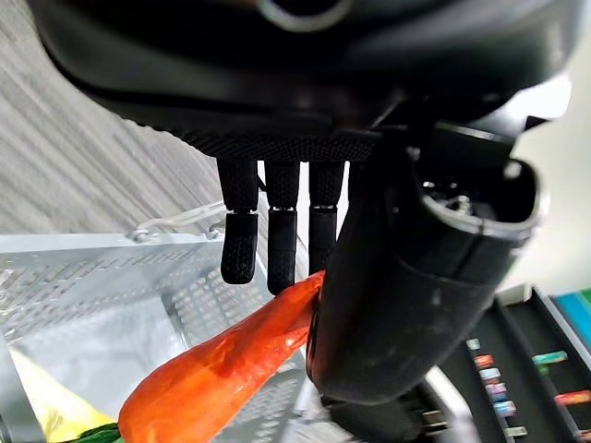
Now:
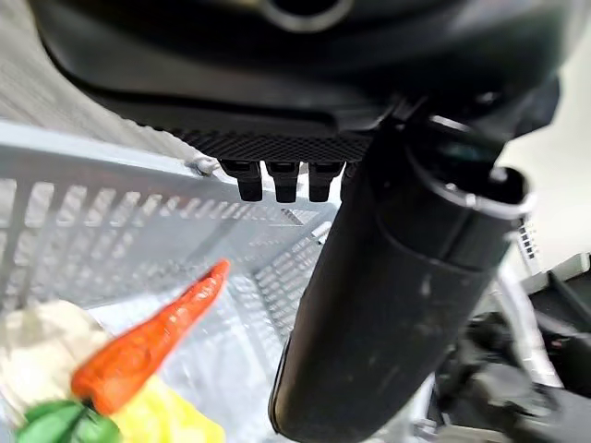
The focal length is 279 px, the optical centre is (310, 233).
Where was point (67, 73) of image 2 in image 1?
on the gripper
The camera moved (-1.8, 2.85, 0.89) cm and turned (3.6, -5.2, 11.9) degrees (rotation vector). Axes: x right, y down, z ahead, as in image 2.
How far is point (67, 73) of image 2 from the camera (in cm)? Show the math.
Same point in image 1: it moves with the camera, so can't triangulate
Depth: about 5.1 cm
